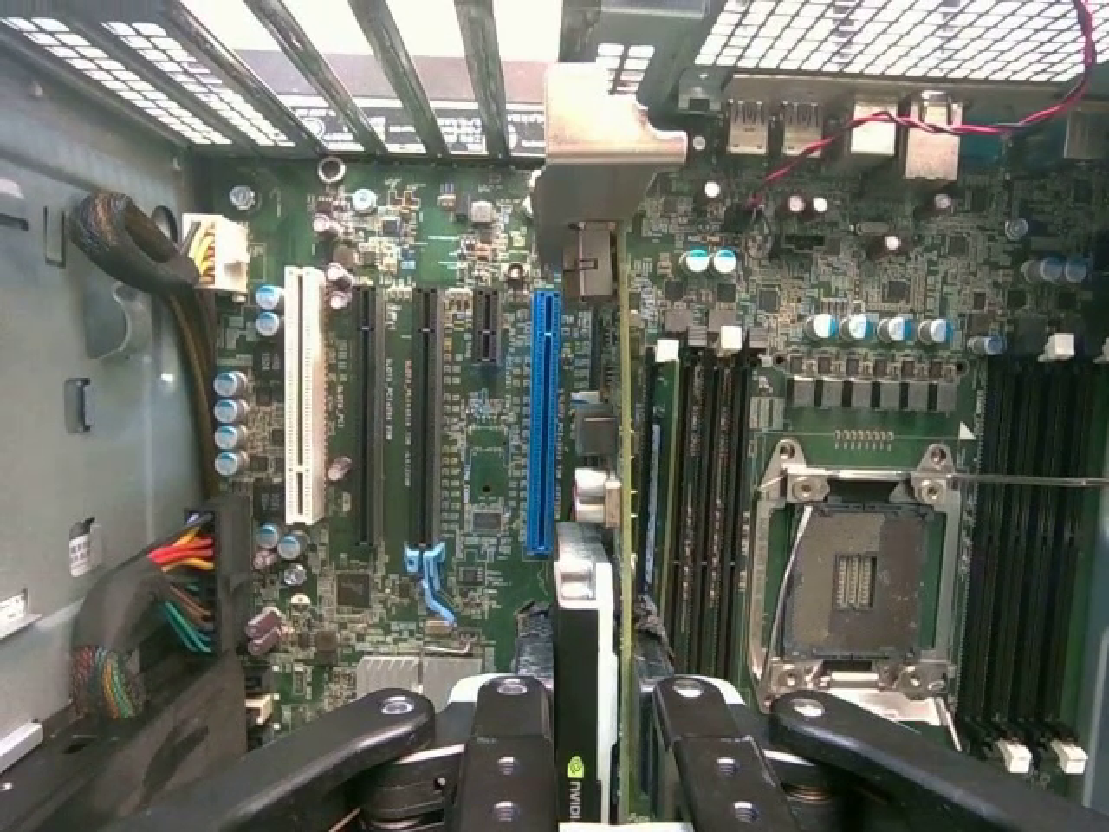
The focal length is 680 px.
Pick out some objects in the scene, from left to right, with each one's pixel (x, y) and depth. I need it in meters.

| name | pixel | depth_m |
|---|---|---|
| multicolored wire bundle | [101, 678] | 0.175 |
| black cable bundle | [110, 227] | 0.172 |
| black cable bundle | [110, 626] | 0.177 |
| multicolored wire bundle | [181, 560] | 0.207 |
| white pci slot | [304, 288] | 0.224 |
| black memory slot | [369, 342] | 0.230 |
| black memory slot | [427, 318] | 0.229 |
| blue pcie slot | [546, 305] | 0.232 |
| black memory slot | [645, 487] | 0.242 |
| black memory slot | [702, 612] | 0.247 |
| black memory slot | [737, 491] | 0.244 |
| green computer motherboard | [843, 319] | 0.239 |

